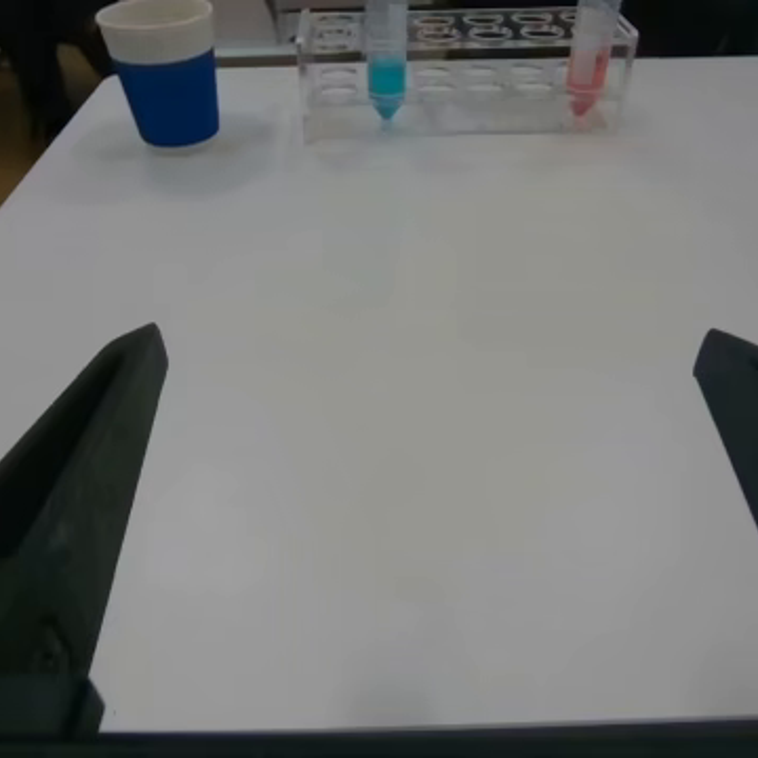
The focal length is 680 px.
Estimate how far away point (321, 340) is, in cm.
34.5
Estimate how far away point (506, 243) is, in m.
0.406
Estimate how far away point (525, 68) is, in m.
0.505
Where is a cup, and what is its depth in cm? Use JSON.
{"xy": [167, 72], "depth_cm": 45.1}
